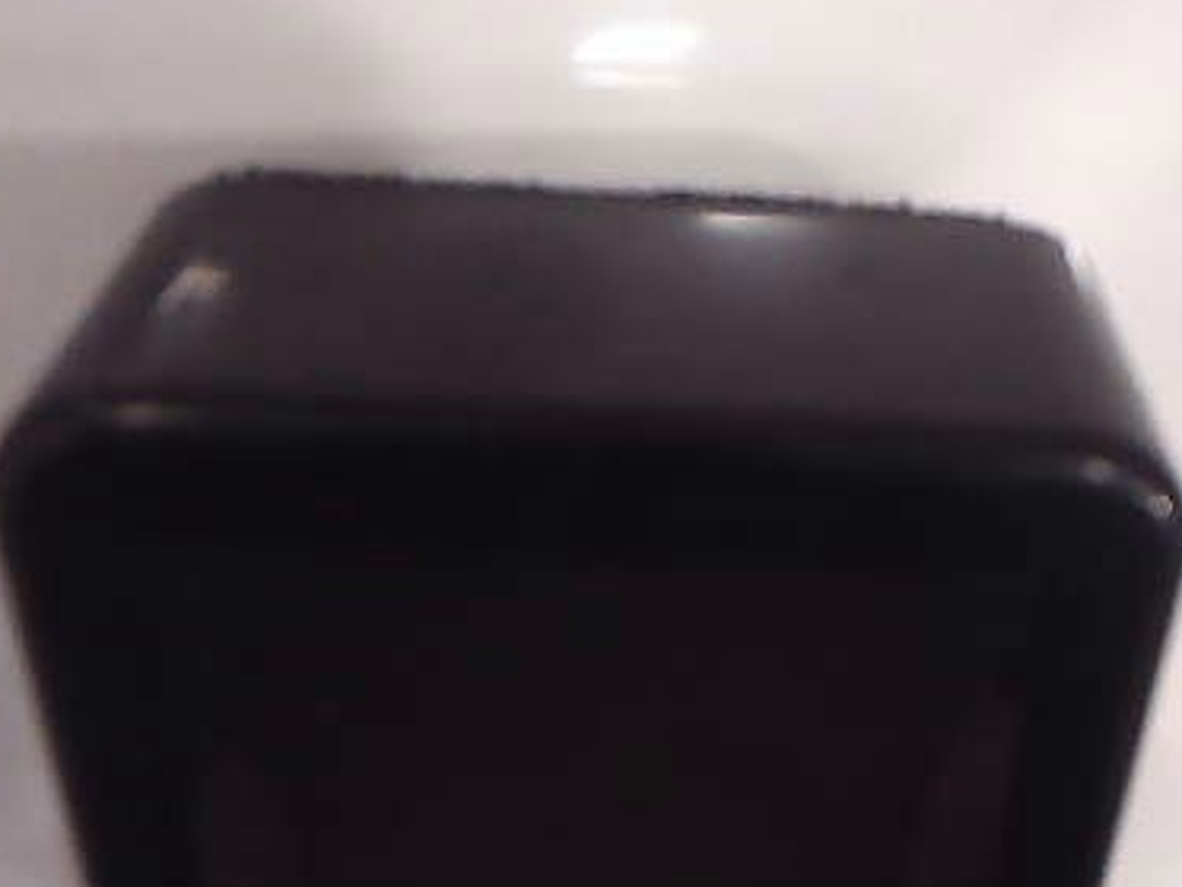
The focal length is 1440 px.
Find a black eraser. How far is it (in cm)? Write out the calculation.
Location: (598, 745)
Opposite edges: (44, 723), (1130, 770)
Span in pixels = √((1130 − 44)² + (770 − 723)²) = 1087 px
True span ≈ 5.1 cm
Distance from the camera = focal length × true span / span in pixels = 1440 × 5.1 / 1087 = 6.8 cm
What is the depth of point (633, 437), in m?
0.062
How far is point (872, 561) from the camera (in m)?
0.065
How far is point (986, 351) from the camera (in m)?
0.067
